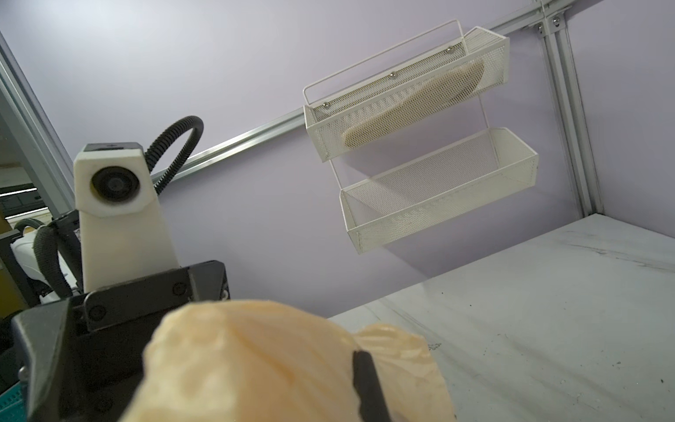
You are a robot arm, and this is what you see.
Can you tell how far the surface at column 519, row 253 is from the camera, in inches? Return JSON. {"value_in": 22.4}
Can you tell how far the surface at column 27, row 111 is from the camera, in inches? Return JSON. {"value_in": 23.9}
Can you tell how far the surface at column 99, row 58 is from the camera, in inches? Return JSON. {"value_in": 23.3}
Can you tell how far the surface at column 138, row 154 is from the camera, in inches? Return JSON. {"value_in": 6.7}
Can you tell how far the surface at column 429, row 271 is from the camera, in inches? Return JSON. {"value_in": 26.3}
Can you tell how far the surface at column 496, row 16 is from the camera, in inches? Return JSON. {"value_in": 21.2}
